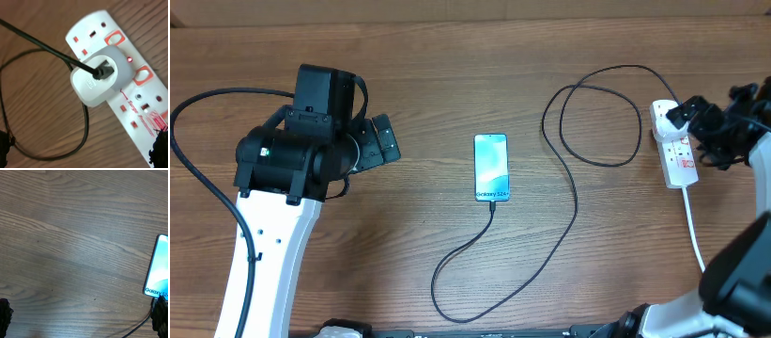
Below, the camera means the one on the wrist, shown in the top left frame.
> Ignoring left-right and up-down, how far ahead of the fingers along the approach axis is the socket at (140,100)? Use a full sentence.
Along the tool axis, the socket at (140,100) sits beyond the tool tip by 7.8 cm.
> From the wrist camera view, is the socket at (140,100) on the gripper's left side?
No.
